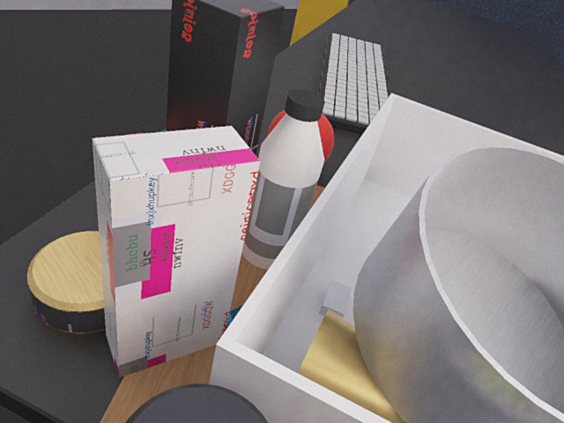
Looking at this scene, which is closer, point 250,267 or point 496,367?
point 496,367

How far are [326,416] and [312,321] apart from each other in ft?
0.584

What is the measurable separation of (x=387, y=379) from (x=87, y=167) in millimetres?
1779

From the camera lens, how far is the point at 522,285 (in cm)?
33.9

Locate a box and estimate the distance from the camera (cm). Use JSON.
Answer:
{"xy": [170, 239], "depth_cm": 25.9}

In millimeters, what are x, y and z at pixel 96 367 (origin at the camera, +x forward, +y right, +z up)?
(328, -135, -114)

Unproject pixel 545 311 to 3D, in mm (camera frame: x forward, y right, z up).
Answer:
(330, 193, -73)

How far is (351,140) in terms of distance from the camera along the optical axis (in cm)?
67.8

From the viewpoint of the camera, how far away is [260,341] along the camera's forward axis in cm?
31.5

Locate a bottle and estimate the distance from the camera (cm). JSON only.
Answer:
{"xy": [285, 178], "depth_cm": 36.9}

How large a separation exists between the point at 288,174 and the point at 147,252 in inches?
5.77

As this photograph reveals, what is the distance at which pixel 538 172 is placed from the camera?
0.963 ft

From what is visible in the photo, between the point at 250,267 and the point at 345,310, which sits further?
the point at 250,267

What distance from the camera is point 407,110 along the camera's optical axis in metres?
0.523

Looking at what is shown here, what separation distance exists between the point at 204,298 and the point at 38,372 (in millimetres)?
129

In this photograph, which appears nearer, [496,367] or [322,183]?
[496,367]

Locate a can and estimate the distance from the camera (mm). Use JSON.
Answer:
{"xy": [69, 284], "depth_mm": 337}

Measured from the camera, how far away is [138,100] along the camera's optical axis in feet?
7.573

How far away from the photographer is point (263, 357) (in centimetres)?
22.3

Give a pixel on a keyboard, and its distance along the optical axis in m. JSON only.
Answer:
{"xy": [352, 82], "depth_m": 0.816}

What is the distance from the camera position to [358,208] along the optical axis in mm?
538
